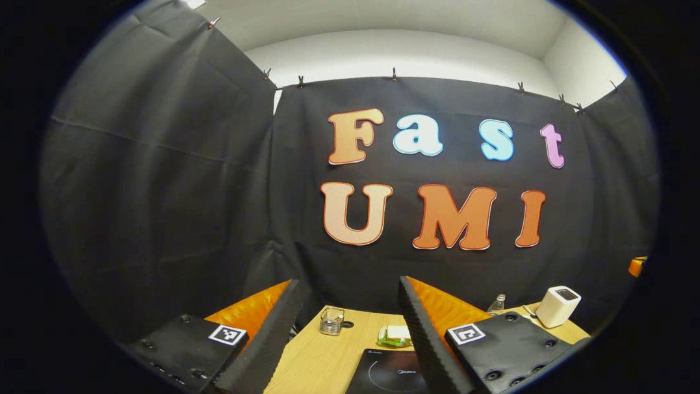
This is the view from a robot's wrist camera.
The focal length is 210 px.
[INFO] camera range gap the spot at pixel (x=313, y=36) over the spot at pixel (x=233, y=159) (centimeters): 34.2
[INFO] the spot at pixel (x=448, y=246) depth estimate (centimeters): 78.3
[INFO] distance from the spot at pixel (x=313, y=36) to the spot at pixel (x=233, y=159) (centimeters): 124.3
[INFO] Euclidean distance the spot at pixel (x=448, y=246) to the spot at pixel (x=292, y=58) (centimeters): 153.5
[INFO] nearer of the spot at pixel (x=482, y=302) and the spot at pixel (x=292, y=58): spot at pixel (x=482, y=302)
